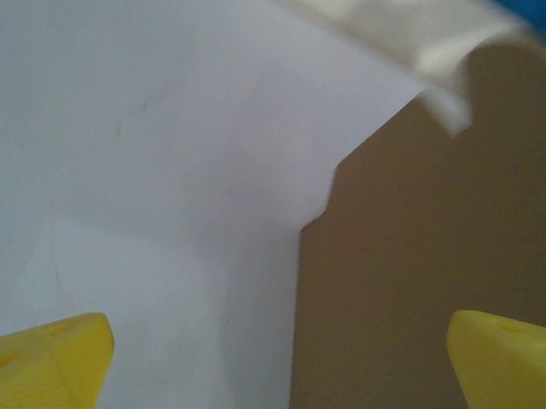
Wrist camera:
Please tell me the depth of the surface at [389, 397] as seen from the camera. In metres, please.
0.179
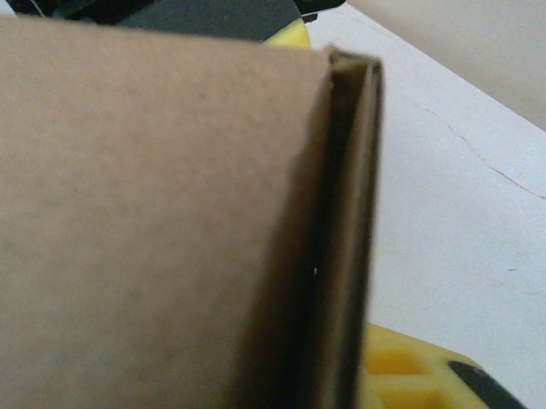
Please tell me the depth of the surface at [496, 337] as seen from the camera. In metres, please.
0.170
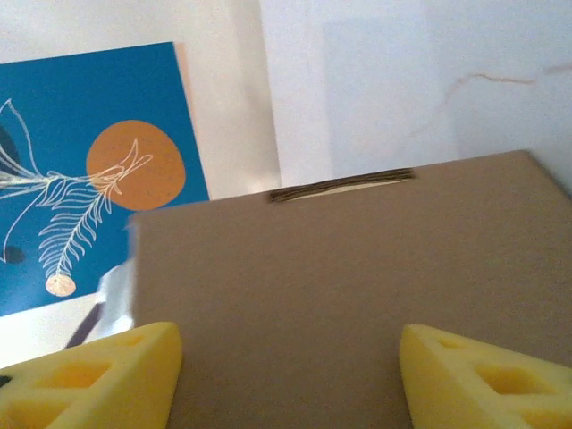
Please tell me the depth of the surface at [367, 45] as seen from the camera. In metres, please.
0.242
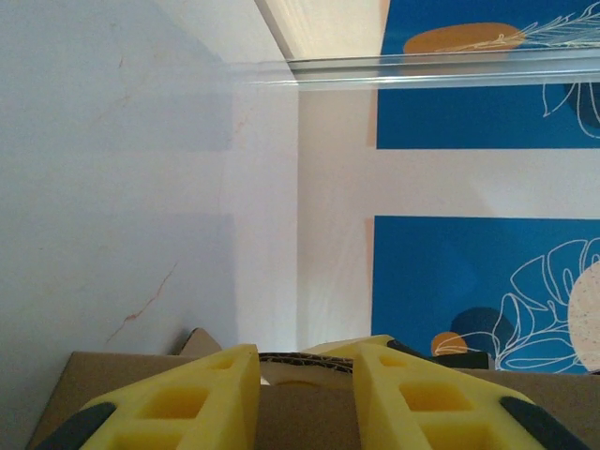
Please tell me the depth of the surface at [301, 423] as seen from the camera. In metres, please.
0.105
